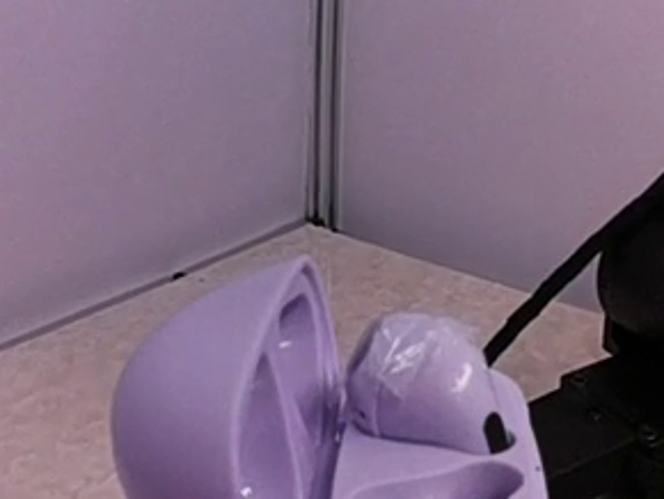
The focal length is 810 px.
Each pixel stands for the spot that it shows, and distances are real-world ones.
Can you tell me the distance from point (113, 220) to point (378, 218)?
14.19 inches

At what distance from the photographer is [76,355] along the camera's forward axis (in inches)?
27.76

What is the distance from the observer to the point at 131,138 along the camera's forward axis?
2.656ft

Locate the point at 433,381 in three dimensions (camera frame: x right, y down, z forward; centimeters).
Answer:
(1.0, 1.3, 8.1)

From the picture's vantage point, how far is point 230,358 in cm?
6.7

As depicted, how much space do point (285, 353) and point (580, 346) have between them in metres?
0.694

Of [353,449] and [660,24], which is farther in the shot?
[660,24]

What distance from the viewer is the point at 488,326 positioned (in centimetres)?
77.2

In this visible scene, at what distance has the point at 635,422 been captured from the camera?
250 millimetres

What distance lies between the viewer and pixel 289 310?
82 mm

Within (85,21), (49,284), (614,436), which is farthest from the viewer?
(49,284)

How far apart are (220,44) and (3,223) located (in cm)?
31.5

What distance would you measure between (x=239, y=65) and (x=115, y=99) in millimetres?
175

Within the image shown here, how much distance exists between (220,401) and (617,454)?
0.213m

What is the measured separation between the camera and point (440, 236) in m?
0.985

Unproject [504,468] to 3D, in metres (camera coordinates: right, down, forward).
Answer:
(0.016, 0.021, 0.075)

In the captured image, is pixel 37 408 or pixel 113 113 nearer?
pixel 37 408

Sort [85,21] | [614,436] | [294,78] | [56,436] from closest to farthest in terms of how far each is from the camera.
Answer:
1. [614,436]
2. [56,436]
3. [85,21]
4. [294,78]

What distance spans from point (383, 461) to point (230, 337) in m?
0.020

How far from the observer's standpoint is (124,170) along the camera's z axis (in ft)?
2.671

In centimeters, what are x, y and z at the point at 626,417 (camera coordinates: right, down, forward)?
(9.6, 5.8, 25.3)

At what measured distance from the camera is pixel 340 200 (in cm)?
107.4

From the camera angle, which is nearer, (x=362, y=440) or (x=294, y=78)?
(x=362, y=440)
